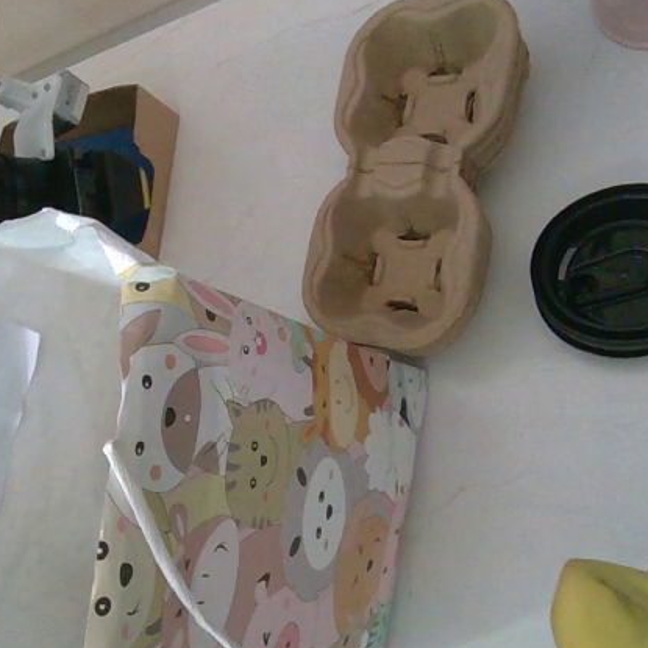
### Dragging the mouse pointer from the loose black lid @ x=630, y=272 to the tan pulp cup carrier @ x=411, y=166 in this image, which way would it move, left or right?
left

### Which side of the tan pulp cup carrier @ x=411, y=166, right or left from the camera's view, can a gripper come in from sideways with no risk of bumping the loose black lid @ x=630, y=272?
left

